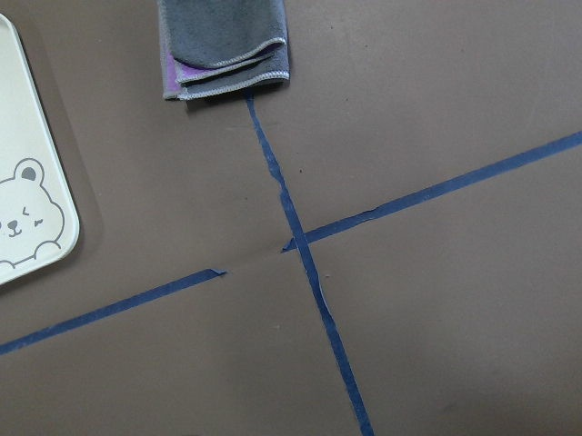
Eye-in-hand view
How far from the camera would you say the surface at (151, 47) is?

Close to 40.3cm.

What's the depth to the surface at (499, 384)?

About 33.9cm from the camera.

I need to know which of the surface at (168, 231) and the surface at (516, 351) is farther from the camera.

The surface at (168, 231) is further.

